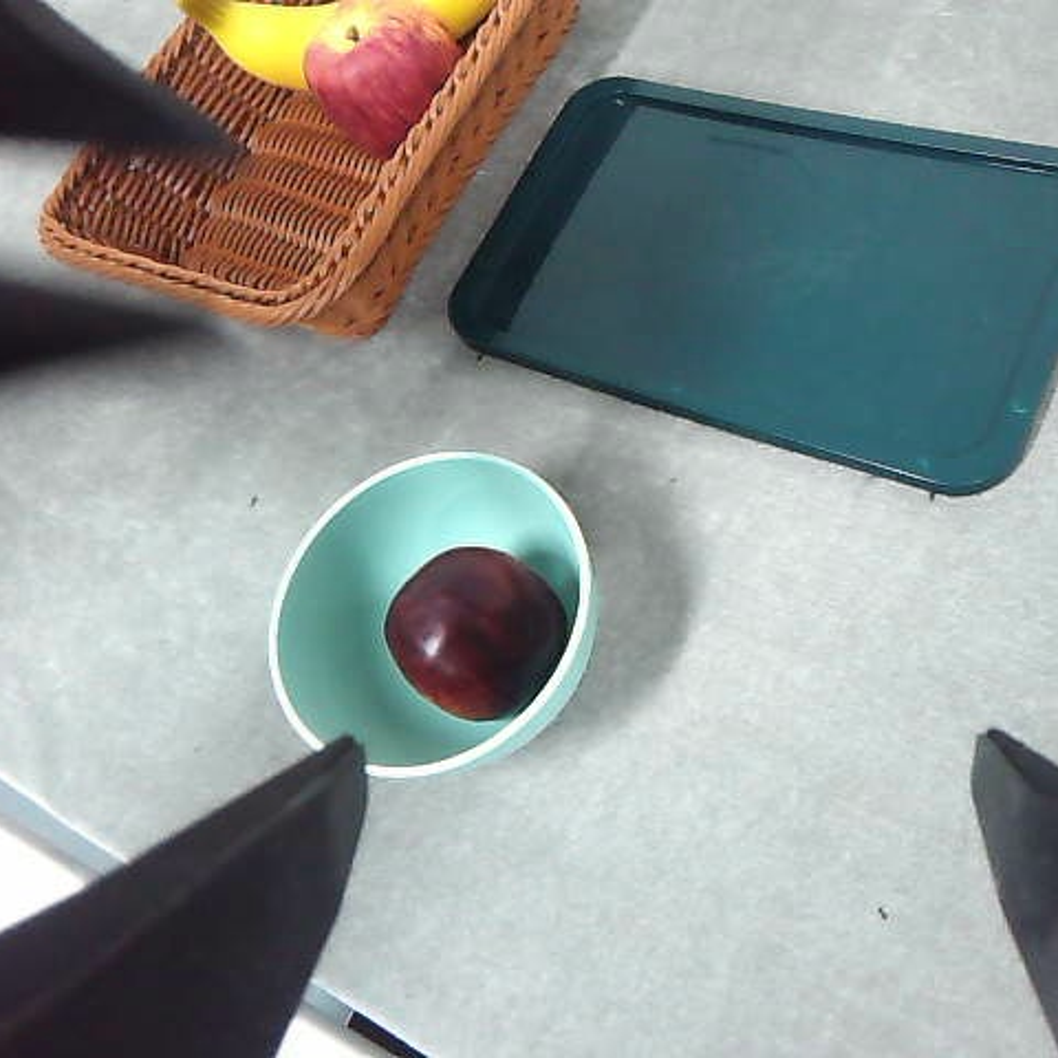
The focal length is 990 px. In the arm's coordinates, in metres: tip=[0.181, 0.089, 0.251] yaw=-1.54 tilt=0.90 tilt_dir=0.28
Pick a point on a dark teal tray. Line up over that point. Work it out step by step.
Dark teal tray: pixel (796, 274)
Where the gripper would land: (875, 950)
Error right in the picture ≈ -0.009 m
Error up in the picture ≈ 0.269 m
Picture right, in the arm's axes = (cos(yaw), sin(yaw)) = (cos(-1.54), sin(-1.54)) = (0.031, -1.000)
Picture up, in the arm's axes = (-sin(yaw), cos(yaw)) = (1.000, 0.031)
Move = error right × picture right + error up × picture up = -0.009 × (0.031, -1.000) + 0.269 × (1.000, 0.031) = (0.269, 0.017) m
Goal = tip + move = (0.181, 0.089) + (0.269, 0.017) = (0.450, 0.106) m
Distance to move = √(0.269² + 0.017²) = 0.270 m
Already lined up (within 0.02 m)? 0.270 ≥ 0.02, so no
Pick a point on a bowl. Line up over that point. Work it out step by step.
Bowl: pixel (333, 598)
Where the gripper would land: (875, 950)
Error right in the picture ≈ -0.187 m
Error up in the picture ≈ 0.122 m
Picture right, in the arm's axes = (cos(yaw), sin(yaw)) = (cos(-1.54), sin(-1.54)) = (0.031, -1.000)
Picture up, in the arm's axes = (-sin(yaw), cos(yaw)) = (1.000, 0.031)
Move = error right × picture right + error up × picture up = -0.187 × (0.031, -1.000) + 0.122 × (1.000, 0.031) = (0.116, 0.191) m
Goal = tip + move = (0.181, 0.089) + (0.116, 0.191) = (0.297, 0.280) m
Distance to move = √(0.116² + 0.191²) = 0.223 m
Already lined up (within 0.02 m)? 0.223 ≥ 0.02, so no
